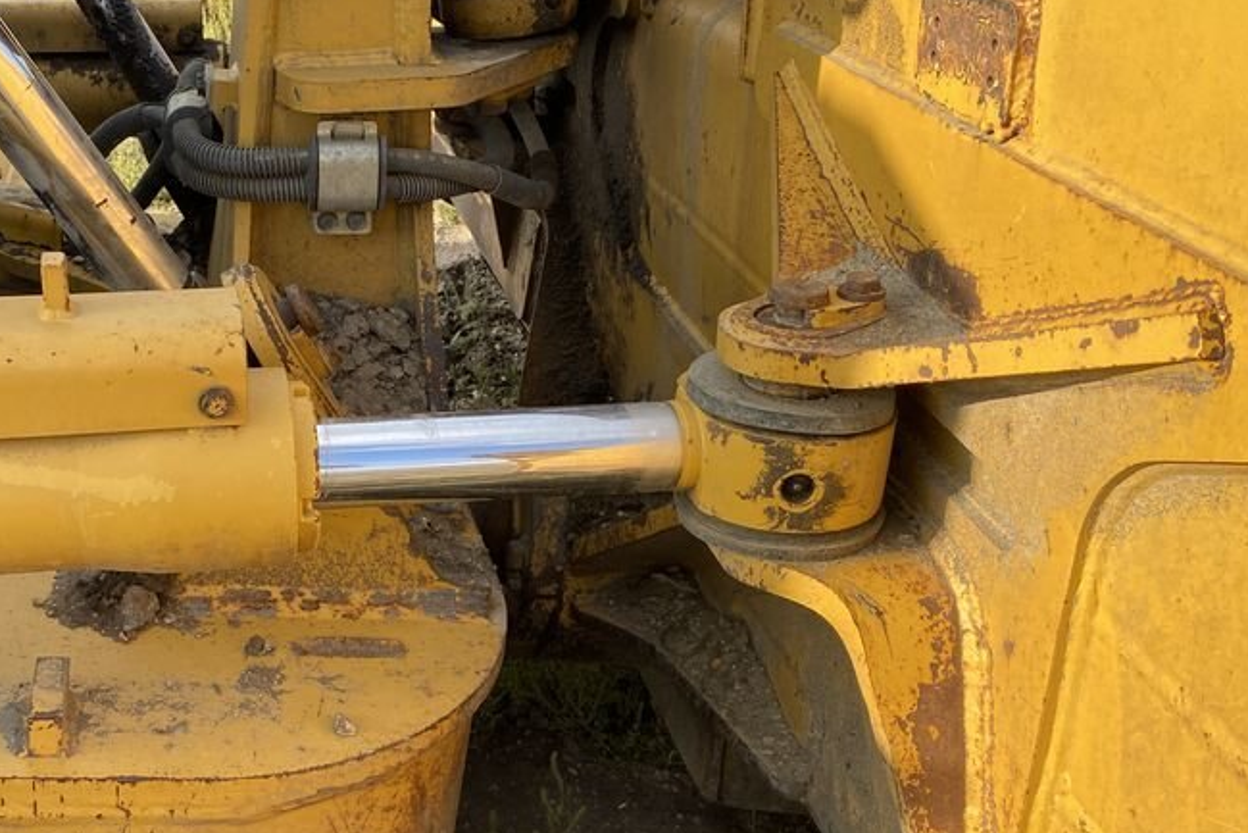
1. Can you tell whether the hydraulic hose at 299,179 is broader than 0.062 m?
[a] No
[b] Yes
[a] No
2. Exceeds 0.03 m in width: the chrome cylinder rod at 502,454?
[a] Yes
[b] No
[a] Yes
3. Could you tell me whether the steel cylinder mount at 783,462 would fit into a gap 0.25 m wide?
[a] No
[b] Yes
[b] Yes
